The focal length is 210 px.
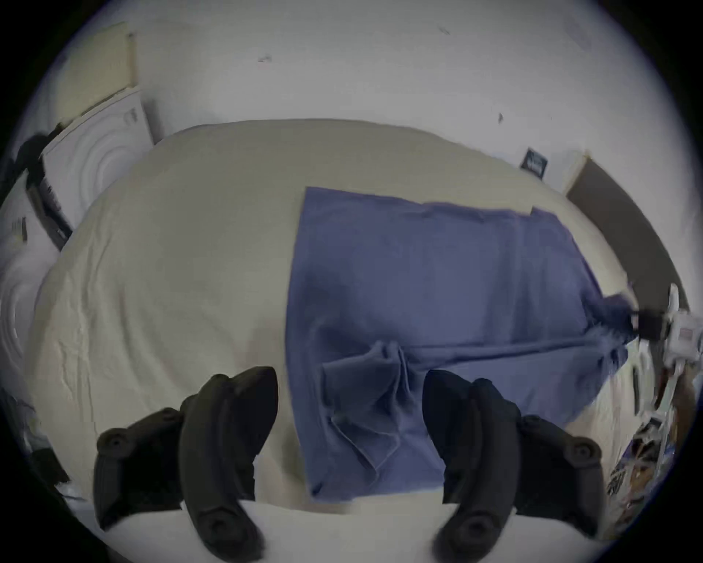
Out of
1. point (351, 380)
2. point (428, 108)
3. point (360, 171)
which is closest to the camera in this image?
point (351, 380)

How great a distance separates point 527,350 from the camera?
0.163 m

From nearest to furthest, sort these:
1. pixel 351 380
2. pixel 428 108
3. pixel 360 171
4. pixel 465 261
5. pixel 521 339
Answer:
1. pixel 351 380
2. pixel 521 339
3. pixel 465 261
4. pixel 360 171
5. pixel 428 108

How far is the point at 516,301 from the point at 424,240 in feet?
0.442

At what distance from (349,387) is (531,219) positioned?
453mm

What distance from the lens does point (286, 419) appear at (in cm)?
13.0

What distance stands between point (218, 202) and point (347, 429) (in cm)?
32.7

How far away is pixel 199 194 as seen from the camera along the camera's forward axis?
0.269 meters

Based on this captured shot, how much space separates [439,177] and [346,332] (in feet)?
1.226

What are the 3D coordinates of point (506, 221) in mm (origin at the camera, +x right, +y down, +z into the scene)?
(259, -103, 278)

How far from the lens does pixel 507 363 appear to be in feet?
0.514

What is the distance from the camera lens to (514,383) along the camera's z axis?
0.477 ft

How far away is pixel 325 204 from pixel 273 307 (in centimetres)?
15.4

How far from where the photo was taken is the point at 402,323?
175mm

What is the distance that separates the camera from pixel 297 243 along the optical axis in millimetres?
219

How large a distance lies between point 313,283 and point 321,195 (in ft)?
0.472

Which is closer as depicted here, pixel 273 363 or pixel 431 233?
pixel 273 363

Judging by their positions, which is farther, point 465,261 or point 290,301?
point 465,261

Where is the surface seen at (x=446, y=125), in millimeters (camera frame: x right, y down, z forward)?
(390, -647, 638)

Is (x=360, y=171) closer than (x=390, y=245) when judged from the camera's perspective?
No

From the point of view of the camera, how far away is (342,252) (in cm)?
21.7

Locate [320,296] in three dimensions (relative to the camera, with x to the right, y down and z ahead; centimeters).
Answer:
(-2.8, 1.3, 18.6)

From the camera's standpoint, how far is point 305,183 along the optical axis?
29.6cm
